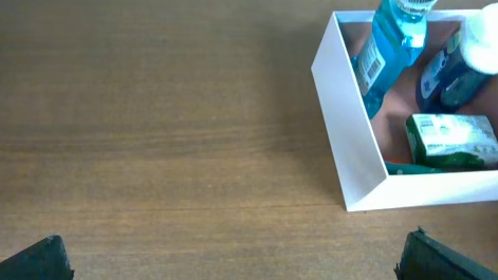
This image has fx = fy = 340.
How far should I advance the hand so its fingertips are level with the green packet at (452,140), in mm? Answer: about 256 millimetres
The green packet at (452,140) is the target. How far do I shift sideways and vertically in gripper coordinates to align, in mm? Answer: right: 231 millimetres, then down: 97 millimetres
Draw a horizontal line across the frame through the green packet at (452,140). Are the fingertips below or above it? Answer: below
